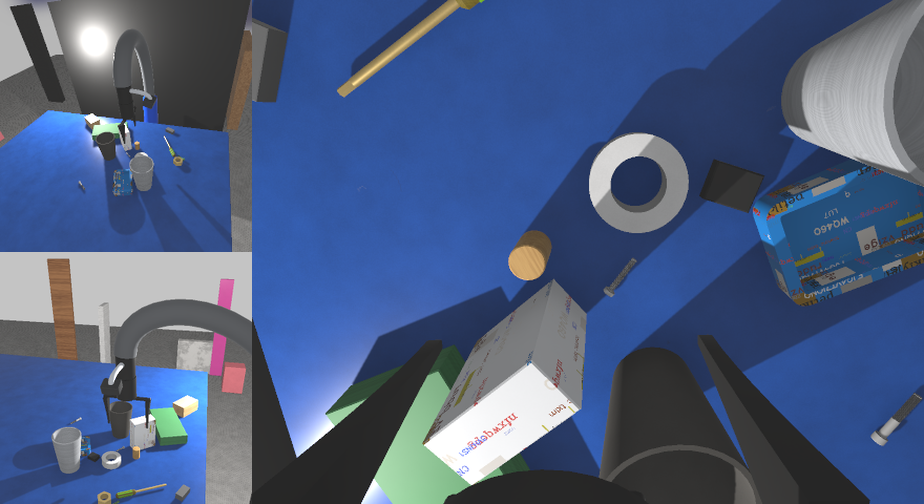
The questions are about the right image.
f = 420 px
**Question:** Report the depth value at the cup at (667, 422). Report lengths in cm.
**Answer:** Looks like 20.5cm.

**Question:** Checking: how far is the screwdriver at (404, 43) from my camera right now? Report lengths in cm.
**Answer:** 22.6cm.

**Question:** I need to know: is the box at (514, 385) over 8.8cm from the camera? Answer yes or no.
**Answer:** Yes.

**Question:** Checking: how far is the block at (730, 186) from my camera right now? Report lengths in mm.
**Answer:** That's 243mm.

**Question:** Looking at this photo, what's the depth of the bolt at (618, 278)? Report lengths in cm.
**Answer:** Somewhere near 26.9cm.

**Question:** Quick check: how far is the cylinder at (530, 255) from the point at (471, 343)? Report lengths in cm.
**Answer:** Estimated: 9.6cm.

